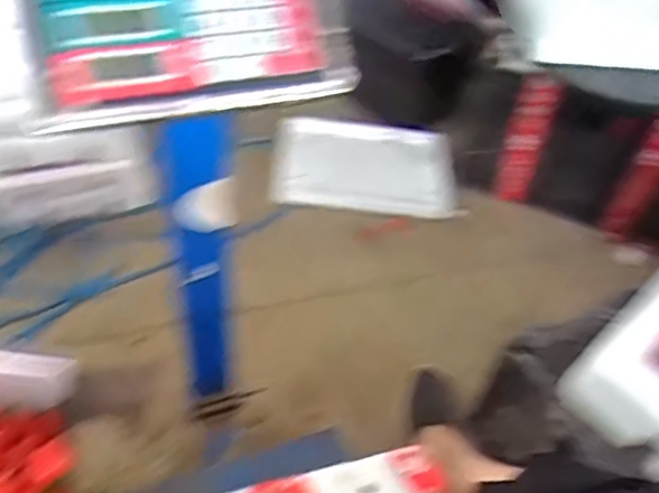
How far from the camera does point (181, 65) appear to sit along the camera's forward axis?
1.512 feet

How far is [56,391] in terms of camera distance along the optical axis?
512 mm

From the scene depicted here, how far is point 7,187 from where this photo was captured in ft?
3.483

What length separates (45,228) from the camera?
1125mm

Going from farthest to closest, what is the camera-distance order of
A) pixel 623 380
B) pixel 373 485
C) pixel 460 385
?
pixel 460 385, pixel 373 485, pixel 623 380

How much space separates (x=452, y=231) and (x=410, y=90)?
0.307 meters

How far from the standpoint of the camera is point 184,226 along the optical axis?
2.066ft

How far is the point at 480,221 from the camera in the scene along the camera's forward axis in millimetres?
1295

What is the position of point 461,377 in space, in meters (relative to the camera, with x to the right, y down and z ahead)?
(0.211, 0.209, 1.010)

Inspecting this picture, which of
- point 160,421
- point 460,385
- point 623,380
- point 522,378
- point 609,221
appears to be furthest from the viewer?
point 609,221

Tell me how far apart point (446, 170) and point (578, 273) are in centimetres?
34.1

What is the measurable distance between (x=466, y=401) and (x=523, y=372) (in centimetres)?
23.9

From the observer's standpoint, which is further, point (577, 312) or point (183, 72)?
point (577, 312)

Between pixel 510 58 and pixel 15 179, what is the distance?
2.890ft

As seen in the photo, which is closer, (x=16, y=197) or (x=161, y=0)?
(x=161, y=0)

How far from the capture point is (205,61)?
46.8 centimetres

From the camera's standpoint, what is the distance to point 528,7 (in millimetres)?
1404

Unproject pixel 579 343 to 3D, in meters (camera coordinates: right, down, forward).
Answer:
(0.340, 0.132, 0.857)

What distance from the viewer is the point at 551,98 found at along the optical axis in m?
1.107

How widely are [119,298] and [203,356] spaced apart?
0.269 meters

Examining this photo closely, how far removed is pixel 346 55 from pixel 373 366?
61.5cm

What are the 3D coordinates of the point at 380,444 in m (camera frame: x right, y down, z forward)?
(0.077, 0.298, 0.951)

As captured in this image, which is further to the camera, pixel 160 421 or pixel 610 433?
pixel 160 421
